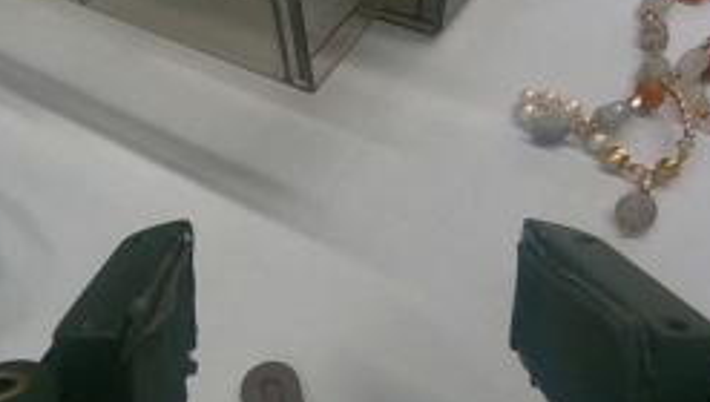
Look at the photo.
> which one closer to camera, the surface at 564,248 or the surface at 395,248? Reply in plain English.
Pretty sure it's the surface at 564,248.
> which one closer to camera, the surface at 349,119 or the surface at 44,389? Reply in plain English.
Pretty sure it's the surface at 44,389.
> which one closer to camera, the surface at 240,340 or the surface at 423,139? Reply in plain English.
Pretty sure it's the surface at 240,340.
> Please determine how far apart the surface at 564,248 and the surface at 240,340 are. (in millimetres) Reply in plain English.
86 mm
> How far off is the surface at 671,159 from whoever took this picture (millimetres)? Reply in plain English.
Somewhere near 173 mm.
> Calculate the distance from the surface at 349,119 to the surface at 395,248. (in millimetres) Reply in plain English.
Just about 48 mm.
